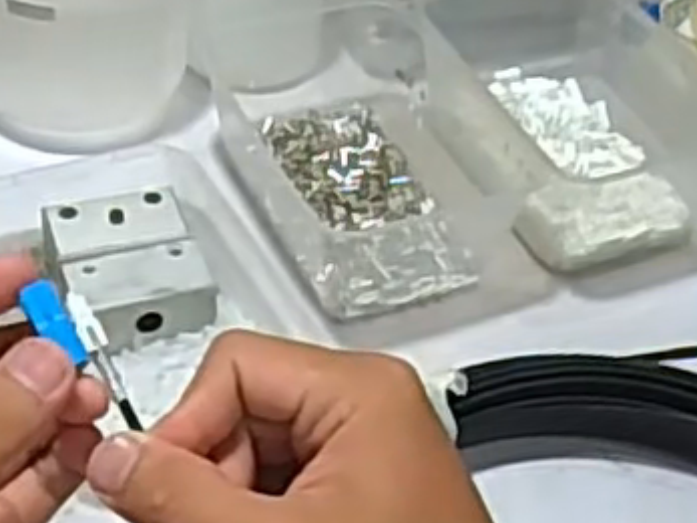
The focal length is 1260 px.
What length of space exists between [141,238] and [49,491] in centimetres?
21.6

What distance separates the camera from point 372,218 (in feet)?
2.077

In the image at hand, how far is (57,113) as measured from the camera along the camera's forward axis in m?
0.659

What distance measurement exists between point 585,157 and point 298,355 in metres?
0.360

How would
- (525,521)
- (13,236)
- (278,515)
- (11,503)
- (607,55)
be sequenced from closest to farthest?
(278,515)
(11,503)
(525,521)
(13,236)
(607,55)

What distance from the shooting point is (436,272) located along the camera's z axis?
61.5 cm

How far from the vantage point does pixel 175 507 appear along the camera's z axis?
12.71 inches

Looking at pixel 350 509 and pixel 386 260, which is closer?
pixel 350 509

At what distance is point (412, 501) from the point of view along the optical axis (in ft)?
1.084

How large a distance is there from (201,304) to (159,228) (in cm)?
4.2

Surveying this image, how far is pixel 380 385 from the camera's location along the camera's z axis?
0.344m

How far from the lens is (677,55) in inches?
27.08

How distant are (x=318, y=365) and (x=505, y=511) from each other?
198mm

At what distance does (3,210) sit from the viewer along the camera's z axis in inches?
23.16

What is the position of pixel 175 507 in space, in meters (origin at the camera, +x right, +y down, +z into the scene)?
(-0.044, 0.063, 0.323)

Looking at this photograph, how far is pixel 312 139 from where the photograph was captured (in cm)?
66.5

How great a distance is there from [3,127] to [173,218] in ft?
0.477

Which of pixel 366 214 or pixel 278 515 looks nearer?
pixel 278 515

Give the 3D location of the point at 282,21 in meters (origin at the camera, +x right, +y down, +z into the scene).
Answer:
(-0.037, -0.136, 0.713)

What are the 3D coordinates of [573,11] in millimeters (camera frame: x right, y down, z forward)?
(129, -144, 723)

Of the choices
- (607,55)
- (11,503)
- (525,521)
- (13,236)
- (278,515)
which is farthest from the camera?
(607,55)

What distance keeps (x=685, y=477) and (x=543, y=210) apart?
0.487 feet

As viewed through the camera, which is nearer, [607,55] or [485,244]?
[485,244]
